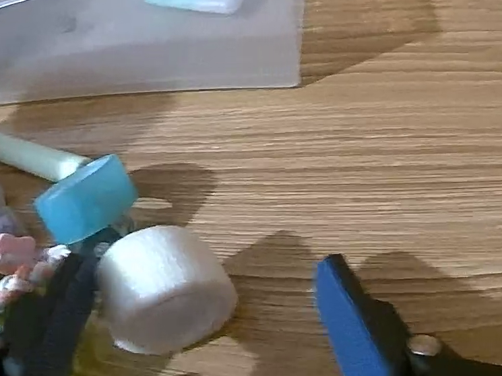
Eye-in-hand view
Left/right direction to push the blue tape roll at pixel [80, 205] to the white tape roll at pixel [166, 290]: right.
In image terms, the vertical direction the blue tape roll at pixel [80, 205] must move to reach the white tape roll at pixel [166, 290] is down.
